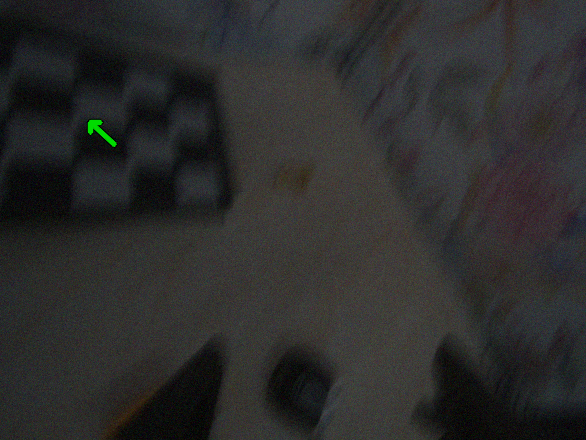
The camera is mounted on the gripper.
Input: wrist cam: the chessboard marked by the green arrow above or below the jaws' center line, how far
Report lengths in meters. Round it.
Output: up: 0.05 m
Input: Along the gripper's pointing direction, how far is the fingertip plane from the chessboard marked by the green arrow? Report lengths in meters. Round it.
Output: ~0.17 m
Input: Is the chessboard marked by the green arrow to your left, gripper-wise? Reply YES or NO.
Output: YES
